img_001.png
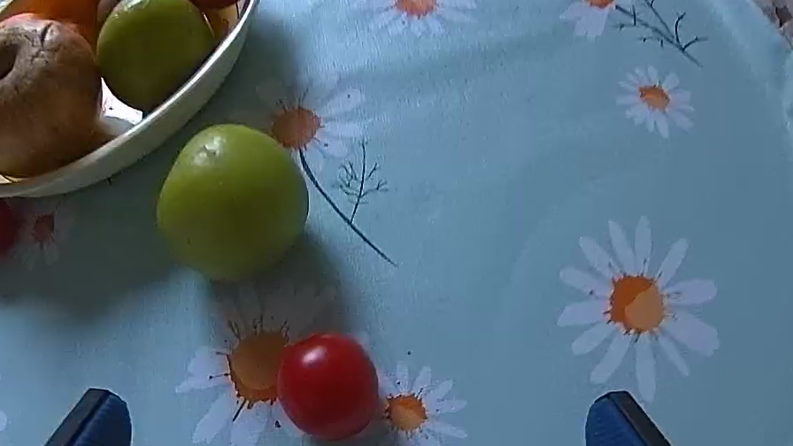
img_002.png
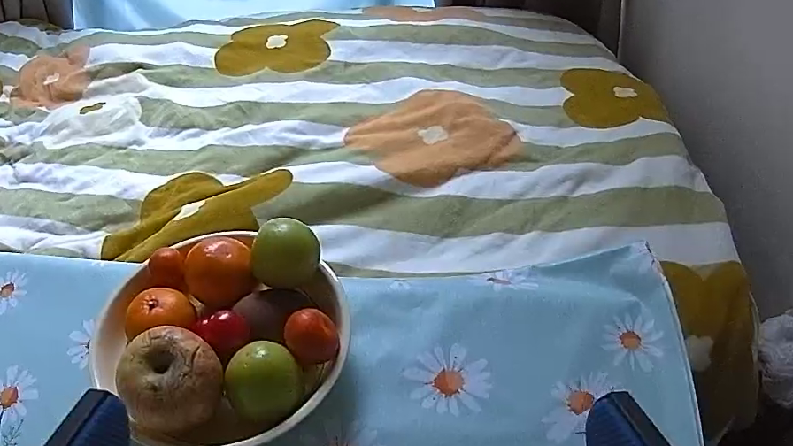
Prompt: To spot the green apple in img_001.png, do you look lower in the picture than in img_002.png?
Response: no

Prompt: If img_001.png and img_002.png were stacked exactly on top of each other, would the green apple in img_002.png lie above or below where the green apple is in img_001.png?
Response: below

